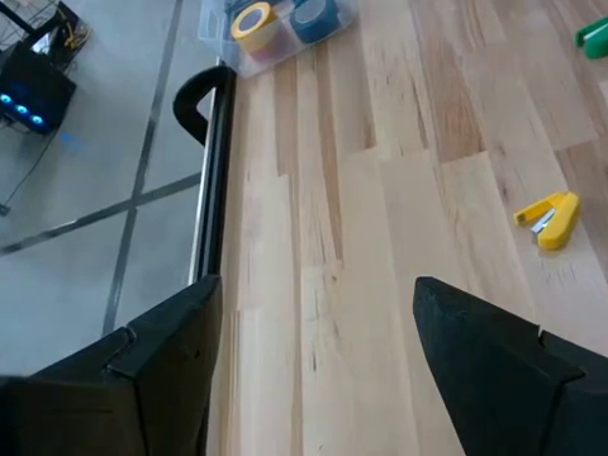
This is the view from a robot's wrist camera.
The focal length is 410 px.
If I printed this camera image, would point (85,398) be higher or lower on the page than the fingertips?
Lower.

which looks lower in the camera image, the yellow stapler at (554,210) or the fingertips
The fingertips.

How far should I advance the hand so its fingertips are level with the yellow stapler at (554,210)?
17 cm.

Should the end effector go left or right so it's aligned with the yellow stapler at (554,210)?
Right.

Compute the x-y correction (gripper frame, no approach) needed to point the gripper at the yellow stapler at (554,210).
Right: 17 cm / down: 3 cm.

